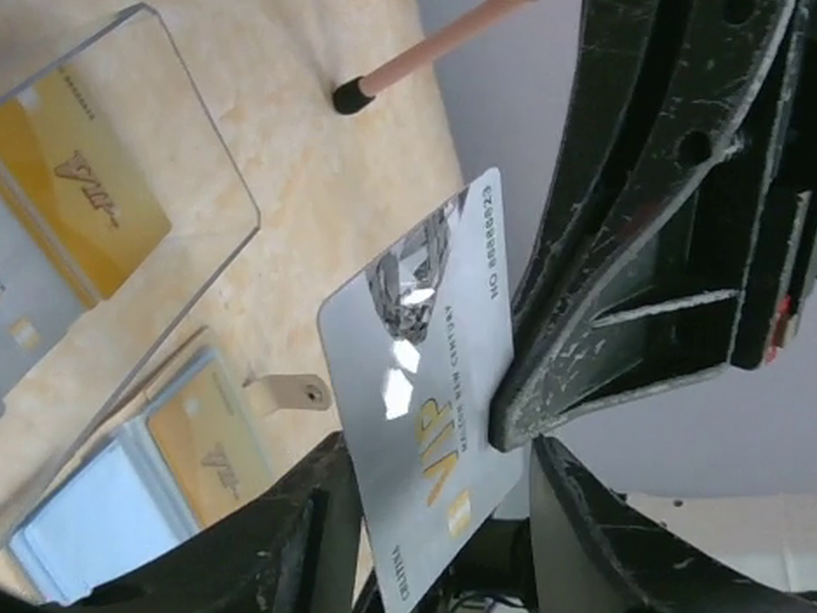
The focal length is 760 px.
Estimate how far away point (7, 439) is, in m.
0.277
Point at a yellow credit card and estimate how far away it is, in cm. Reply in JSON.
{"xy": [67, 178], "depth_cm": 28.5}
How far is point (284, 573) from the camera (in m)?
0.081
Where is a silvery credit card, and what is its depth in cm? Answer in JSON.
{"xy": [415, 321], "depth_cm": 13.5}
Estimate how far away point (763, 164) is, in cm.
18.2
